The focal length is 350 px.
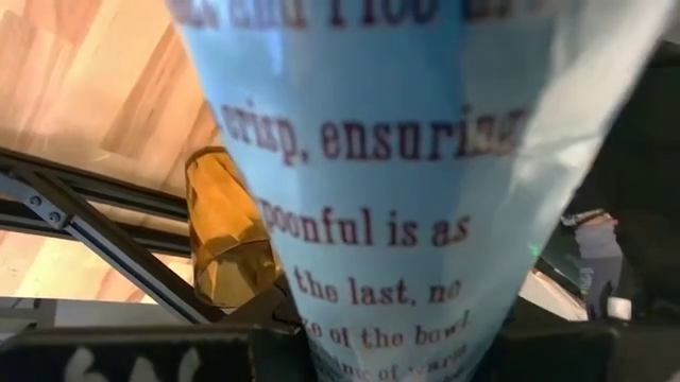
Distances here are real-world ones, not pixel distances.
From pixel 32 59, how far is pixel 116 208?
165mm

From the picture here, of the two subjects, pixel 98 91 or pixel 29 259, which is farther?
pixel 29 259

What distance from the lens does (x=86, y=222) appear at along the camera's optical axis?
295mm

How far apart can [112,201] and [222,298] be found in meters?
0.160

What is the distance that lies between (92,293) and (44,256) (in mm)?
92

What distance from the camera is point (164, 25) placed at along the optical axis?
28.9 centimetres

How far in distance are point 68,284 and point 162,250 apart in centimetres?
12.4

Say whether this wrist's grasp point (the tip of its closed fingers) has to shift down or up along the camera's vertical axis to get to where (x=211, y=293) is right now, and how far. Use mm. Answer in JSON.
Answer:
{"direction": "down", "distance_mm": 69}

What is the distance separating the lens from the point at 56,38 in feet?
0.860

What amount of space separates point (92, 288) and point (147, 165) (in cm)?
20.6

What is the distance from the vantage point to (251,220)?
30.7 centimetres

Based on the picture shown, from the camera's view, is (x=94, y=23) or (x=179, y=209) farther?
(x=179, y=209)

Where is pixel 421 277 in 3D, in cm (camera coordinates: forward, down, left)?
(5.0, 1.2, -1.1)

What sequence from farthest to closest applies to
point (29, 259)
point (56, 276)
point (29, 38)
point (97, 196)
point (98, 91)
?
point (56, 276) > point (29, 259) > point (97, 196) > point (98, 91) > point (29, 38)

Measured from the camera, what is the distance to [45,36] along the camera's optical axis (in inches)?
10.18

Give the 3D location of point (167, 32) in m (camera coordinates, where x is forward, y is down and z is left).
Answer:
(0.293, -0.139, 0.151)

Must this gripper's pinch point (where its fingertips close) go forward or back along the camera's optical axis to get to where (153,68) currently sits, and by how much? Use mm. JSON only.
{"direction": "forward", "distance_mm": 196}

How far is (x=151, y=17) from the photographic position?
281mm

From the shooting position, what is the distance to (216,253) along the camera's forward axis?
0.925 feet

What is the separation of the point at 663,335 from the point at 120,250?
35.6 cm

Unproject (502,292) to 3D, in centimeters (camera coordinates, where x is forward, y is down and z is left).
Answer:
(5.6, 1.6, -2.6)

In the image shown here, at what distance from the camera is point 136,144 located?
0.343 metres

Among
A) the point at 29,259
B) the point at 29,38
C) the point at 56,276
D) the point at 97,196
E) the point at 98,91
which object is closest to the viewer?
the point at 29,38

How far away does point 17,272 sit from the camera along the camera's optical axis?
37.4 centimetres

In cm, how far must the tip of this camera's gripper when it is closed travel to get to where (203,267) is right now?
21.7

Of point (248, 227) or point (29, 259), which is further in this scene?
point (29, 259)

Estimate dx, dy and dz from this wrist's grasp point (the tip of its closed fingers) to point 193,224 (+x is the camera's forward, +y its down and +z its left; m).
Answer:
(0.207, 0.009, 0.148)
